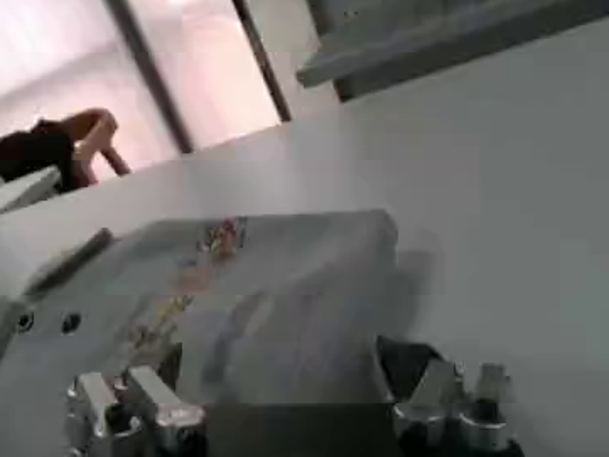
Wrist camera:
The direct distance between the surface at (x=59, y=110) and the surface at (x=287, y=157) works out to 189cm.
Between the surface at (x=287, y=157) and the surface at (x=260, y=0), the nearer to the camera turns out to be the surface at (x=287, y=157).
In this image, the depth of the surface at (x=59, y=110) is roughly 211cm.
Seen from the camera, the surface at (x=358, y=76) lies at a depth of 144cm.
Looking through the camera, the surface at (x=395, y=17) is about 121cm away.
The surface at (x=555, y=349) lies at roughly 21cm from the camera.
